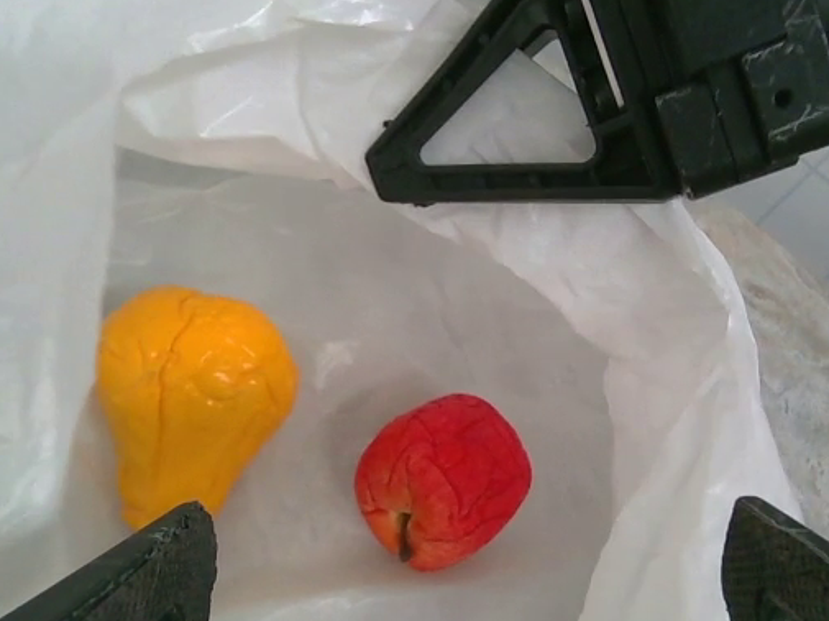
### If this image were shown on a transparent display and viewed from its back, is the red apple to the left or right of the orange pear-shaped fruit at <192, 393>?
Left.

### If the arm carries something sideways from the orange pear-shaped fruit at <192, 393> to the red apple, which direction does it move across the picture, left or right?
Right.

